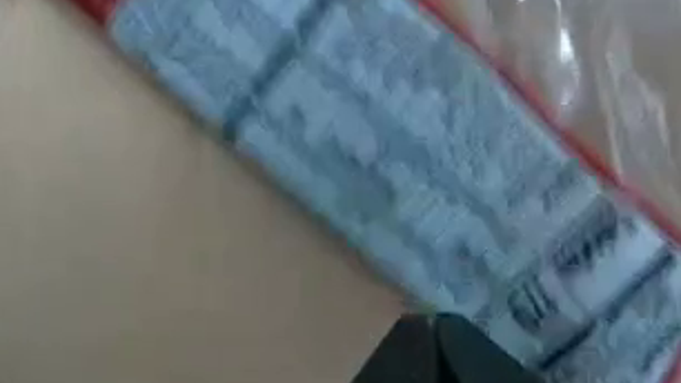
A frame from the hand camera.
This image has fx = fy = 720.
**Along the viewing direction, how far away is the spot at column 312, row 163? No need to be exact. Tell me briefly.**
Somewhere near 119 mm.

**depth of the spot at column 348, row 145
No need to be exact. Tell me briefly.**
117 mm, roughly.

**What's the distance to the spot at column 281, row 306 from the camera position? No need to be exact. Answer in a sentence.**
I'd say 126 mm.

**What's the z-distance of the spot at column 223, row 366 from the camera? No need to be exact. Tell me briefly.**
126 mm.

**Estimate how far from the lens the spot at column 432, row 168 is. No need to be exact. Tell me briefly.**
114 mm, roughly.

